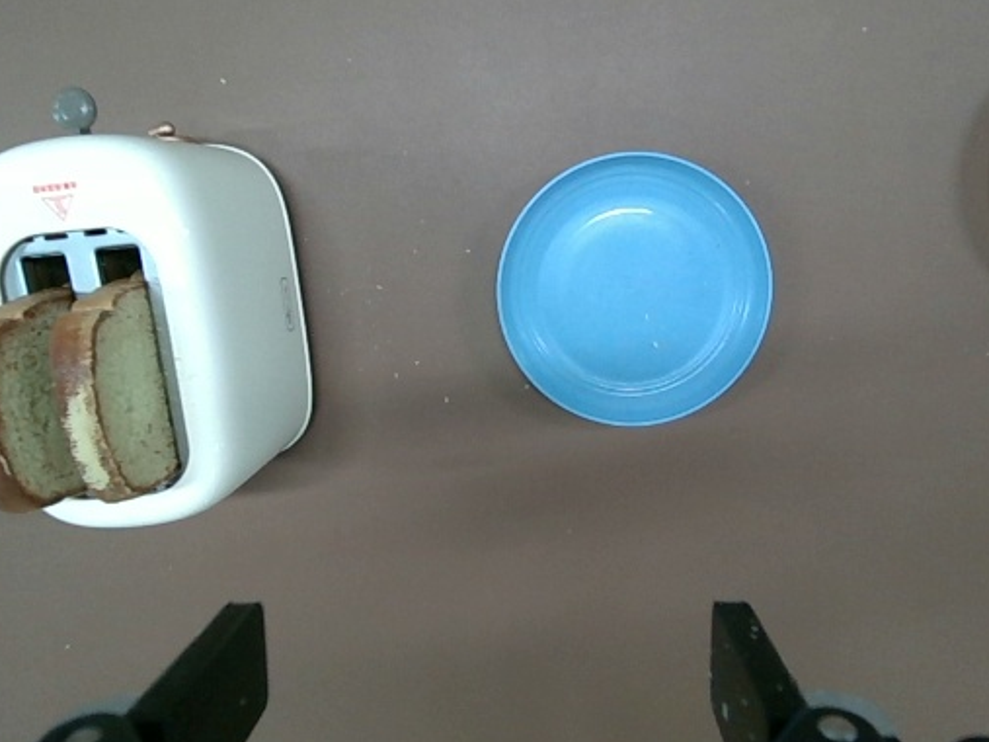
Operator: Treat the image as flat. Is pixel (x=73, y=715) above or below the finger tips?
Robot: below
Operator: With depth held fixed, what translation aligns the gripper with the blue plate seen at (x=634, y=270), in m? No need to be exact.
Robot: 0.08 right and 0.07 up
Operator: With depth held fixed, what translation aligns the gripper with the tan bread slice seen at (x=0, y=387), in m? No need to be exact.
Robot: 0.25 left and 0.02 up
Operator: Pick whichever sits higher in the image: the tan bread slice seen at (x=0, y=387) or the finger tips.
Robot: the tan bread slice seen at (x=0, y=387)
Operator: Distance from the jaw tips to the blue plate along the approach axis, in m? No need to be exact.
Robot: 0.40
